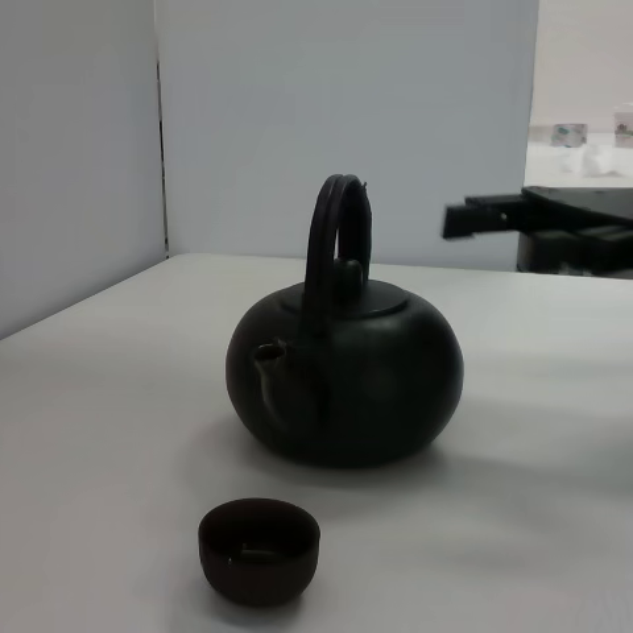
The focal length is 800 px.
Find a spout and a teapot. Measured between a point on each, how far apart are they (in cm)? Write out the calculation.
Spout: at (294, 398), depth ≈ 40.5 cm
Teapot: at (344, 363), depth ≈ 41.0 cm
Gap in the image plane ≈ 3.2 cm
Depth gap = 41.0 - 40.5 = 0.5 cm
Total distance = √(gap in the image plane² + depth gap²) = √(3.2² + 0.5²) = 3.2 cm
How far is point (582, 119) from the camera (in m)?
2.075
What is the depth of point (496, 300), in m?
0.738
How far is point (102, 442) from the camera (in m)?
0.492
